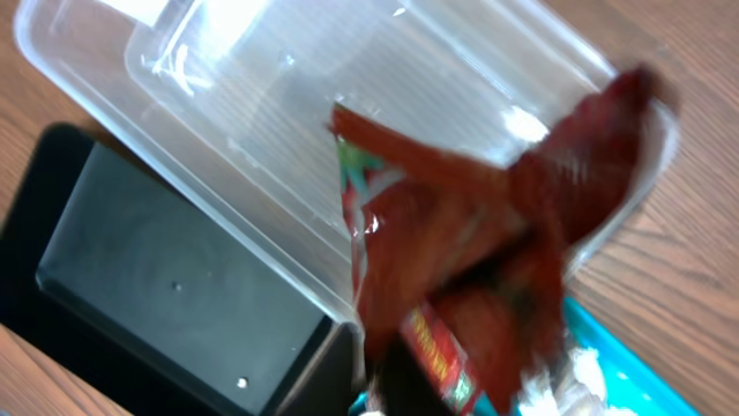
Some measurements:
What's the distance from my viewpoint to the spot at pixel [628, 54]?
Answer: 262 mm
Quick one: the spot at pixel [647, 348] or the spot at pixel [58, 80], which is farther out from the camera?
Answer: The spot at pixel [647, 348]
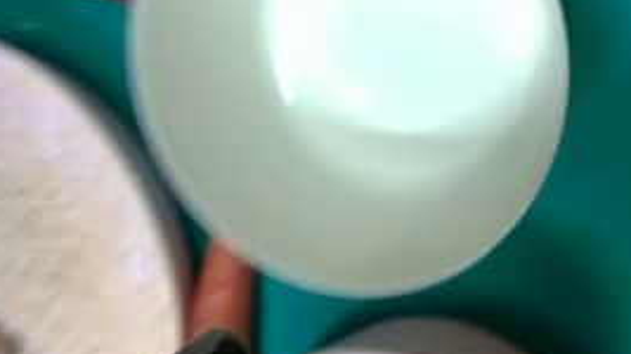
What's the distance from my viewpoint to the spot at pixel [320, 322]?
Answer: 274 mm
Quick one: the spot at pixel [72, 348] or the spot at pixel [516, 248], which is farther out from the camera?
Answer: The spot at pixel [72, 348]
